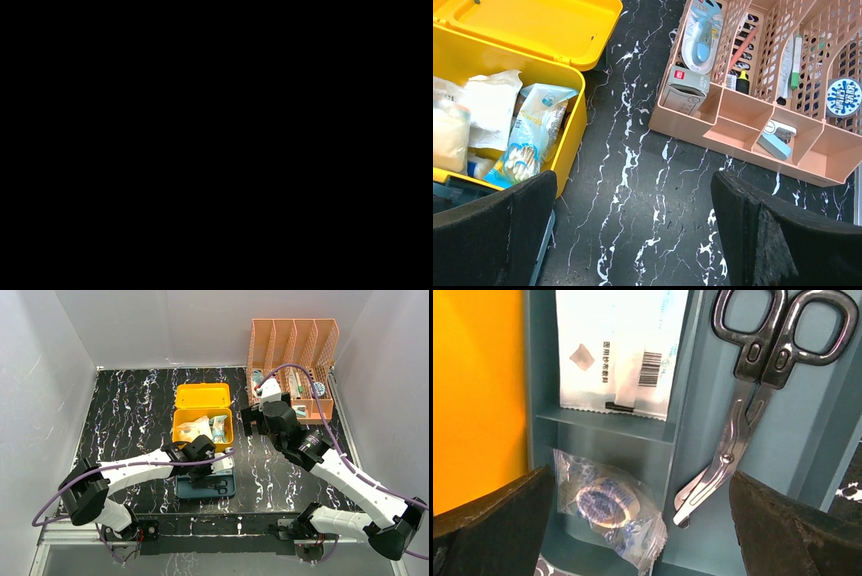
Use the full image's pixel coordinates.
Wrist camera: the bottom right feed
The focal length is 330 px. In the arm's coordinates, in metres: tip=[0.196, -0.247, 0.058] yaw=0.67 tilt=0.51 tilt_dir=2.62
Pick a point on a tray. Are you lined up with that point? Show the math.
Tray: at (832, 451)
Where the gripper would land: (656, 441)
Error right in the picture ≈ 0.087 m
Error up in the picture ≈ 0.010 m (measured parallel to the ground, though from here the point appears below the landing spot)
Picture right, in the arm's axes = (cos(yaw), sin(yaw)) = (cos(0.67), sin(0.67)) = (0.784, 0.621)
Picture up, in the arm's axes = (-sin(yaw), cos(yaw)) = (-0.621, 0.784)
Move = error right × picture right + error up × picture up = 0.087 × (0.784, 0.621) + 0.010 × (-0.621, 0.784) = (0.062, 0.062) m
Goal = tip + move = (0.196, -0.247) + (0.062, 0.062) = (0.258, -0.185) m
Length of the move = √(0.062² + 0.062²) = 0.088 m
Lined up (within 0.02 m)? 0.088 ≥ 0.02, so no
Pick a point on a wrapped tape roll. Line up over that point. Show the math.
Wrapped tape roll: at (602, 505)
Where the gripper would land: (656, 441)
Error right in the picture ≈ -0.029 m
Error up in the picture ≈ -0.036 m
Picture right, in the arm's axes = (cos(yaw), sin(yaw)) = (cos(0.67), sin(0.67)) = (0.784, 0.621)
Picture up, in the arm's axes = (-sin(yaw), cos(yaw)) = (-0.621, 0.784)
Move = error right × picture right + error up × picture up = -0.029 × (0.784, 0.621) + (-0.036) × (-0.621, 0.784) = (0.000, -0.046) m
Goal = tip + move = (0.196, -0.247) + (0.000, -0.046) = (0.196, -0.293) m
Length of the move = √(0.000² + (-0.046)²) = 0.046 m
Lined up already (within 0.02 m)? 0.046 ≥ 0.02, so no
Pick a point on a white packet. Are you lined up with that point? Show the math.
White packet: at (620, 327)
Where the gripper would land: (656, 441)
Error right in the picture ≈ -0.015 m
Error up in the picture ≈ 0.064 m
Picture right, in the arm's axes = (cos(yaw), sin(yaw)) = (cos(0.67), sin(0.67)) = (0.784, 0.621)
Picture up, in the arm's axes = (-sin(yaw), cos(yaw)) = (-0.621, 0.784)
Move = error right × picture right + error up × picture up = -0.015 × (0.784, 0.621) + 0.064 × (-0.621, 0.784) = (-0.052, 0.041) m
Goal = tip + move = (0.196, -0.247) + (-0.052, 0.041) = (0.144, -0.206) m
Length of the move = √((-0.052)² + 0.041²) = 0.066 m
Lined up (within 0.02 m)? 0.066 ≥ 0.02, so no
